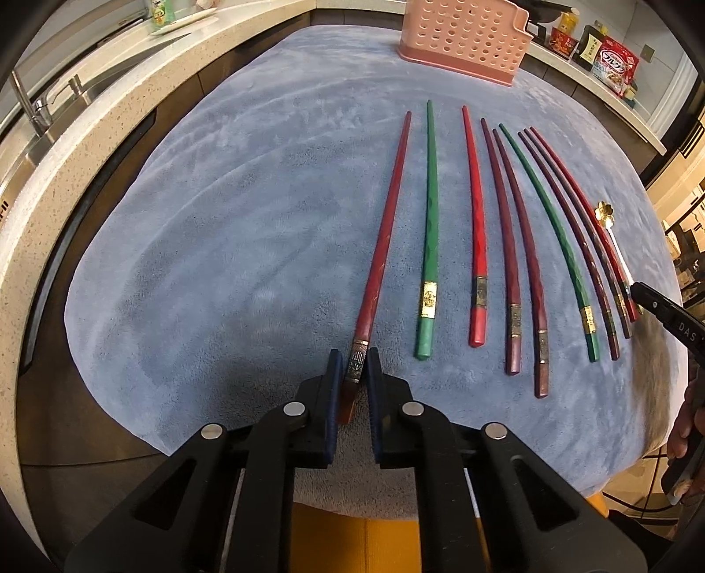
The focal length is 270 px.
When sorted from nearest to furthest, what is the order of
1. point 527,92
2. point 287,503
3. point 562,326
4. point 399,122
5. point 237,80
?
1. point 287,503
2. point 562,326
3. point 399,122
4. point 237,80
5. point 527,92

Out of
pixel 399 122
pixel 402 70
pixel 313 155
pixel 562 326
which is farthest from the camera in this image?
pixel 402 70

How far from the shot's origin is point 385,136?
190 millimetres

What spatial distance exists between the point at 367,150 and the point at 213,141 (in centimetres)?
12.9

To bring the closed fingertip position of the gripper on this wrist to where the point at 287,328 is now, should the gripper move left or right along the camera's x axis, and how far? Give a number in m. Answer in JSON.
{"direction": "left", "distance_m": 0.032}

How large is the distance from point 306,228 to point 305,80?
204 mm

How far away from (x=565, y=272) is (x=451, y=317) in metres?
0.110

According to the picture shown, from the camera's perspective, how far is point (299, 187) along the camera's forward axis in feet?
0.533

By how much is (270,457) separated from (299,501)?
7.8 centimetres

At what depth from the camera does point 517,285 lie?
0.143 m

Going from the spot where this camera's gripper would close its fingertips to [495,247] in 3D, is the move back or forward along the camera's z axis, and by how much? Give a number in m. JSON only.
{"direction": "forward", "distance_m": 0.027}

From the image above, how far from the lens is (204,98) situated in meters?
0.214

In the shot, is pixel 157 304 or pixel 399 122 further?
pixel 399 122

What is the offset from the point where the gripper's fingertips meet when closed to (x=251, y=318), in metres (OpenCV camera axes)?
(-0.052, -0.019, 0.000)

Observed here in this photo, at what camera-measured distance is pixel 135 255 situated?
0.443 ft

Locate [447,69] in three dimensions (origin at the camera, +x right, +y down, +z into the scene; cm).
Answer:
(13.4, -30.8, 27.6)

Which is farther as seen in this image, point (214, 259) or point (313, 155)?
point (313, 155)

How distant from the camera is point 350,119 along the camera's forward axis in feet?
0.645

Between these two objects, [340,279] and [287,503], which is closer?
[287,503]

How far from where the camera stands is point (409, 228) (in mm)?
156

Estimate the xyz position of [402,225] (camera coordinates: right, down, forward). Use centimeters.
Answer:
(3.0, -3.6, 15.7)

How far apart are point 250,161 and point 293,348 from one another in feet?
0.443

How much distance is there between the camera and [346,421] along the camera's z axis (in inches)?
4.53

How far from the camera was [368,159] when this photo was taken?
0.177 metres

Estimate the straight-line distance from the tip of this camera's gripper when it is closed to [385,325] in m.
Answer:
0.022

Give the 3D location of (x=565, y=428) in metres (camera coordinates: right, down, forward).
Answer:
(0.134, 0.089, 0.113)

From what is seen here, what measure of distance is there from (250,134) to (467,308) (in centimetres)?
20.5
